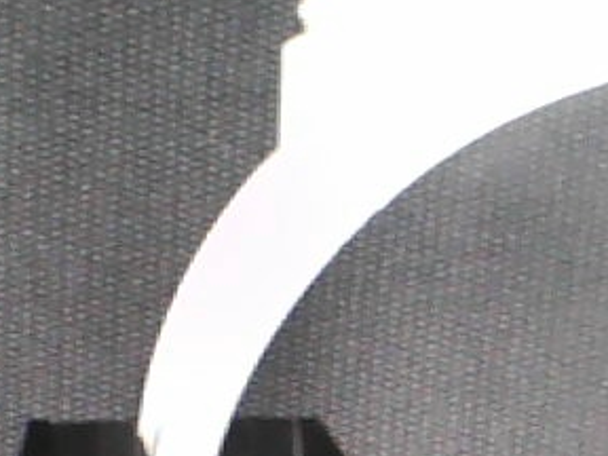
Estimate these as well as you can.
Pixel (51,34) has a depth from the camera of 16.9 centimeters.
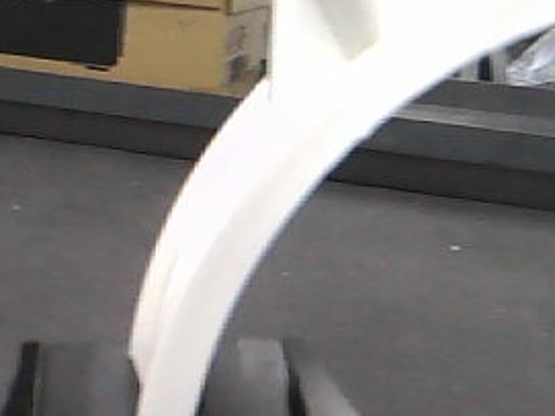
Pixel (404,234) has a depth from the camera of 93.8 centimeters.
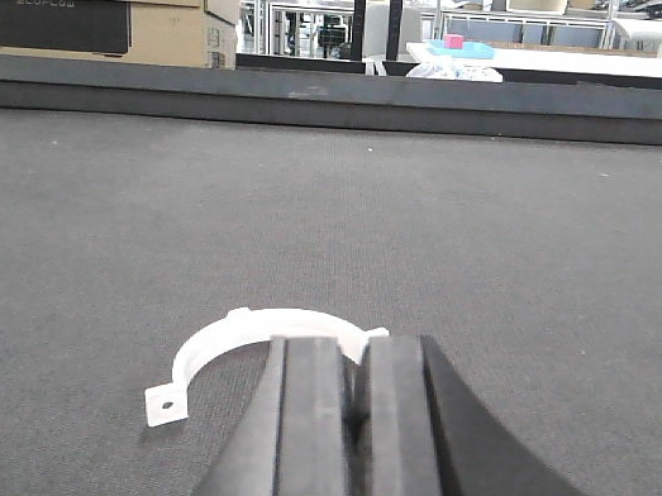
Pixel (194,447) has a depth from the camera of 32.3 centimeters.
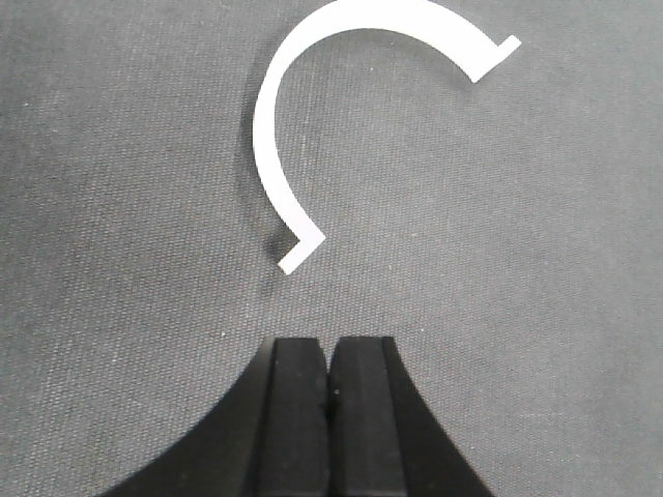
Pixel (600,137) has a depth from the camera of 33.3 centimeters.
